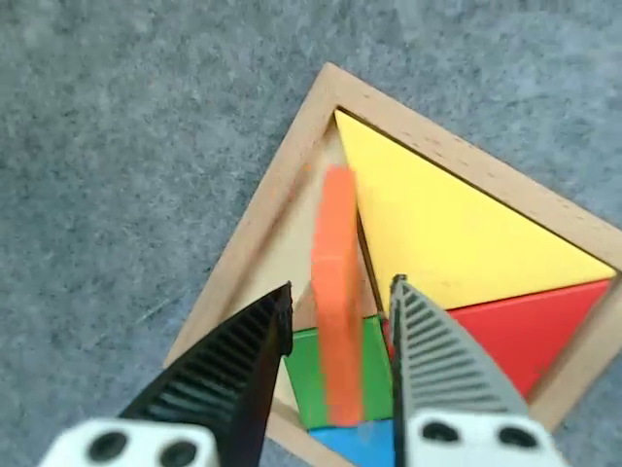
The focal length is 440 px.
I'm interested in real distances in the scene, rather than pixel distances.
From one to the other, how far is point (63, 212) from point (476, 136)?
0.497 ft

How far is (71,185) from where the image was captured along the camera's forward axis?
16.7 centimetres

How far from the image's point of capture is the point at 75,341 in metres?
0.177

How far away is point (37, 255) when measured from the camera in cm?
17.4

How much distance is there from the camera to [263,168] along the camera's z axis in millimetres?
152

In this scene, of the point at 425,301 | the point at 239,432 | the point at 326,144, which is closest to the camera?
the point at 239,432

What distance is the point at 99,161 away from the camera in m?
0.163

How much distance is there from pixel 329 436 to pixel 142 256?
0.310 ft

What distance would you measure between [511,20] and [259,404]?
0.128 meters

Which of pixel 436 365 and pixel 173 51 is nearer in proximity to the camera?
pixel 436 365

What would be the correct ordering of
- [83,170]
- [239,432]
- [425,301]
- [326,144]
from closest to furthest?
[239,432] < [425,301] < [326,144] < [83,170]

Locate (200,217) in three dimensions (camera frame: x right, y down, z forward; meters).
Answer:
(-0.040, -0.006, 0.159)

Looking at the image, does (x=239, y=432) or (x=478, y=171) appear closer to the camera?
(x=239, y=432)

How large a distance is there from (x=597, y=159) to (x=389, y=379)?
9.4 cm

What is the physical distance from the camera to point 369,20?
0.138 m

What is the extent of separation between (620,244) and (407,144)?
0.221ft

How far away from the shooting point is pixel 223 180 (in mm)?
155

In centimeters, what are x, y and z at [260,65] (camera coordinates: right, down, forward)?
(-1.6, -5.6, 14.6)

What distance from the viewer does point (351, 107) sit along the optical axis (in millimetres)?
136

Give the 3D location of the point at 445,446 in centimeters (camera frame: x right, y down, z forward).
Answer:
(2.2, 3.4, 7.1)

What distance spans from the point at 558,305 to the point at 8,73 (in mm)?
207

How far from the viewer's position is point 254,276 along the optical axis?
0.513 ft

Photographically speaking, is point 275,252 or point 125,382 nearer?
point 275,252
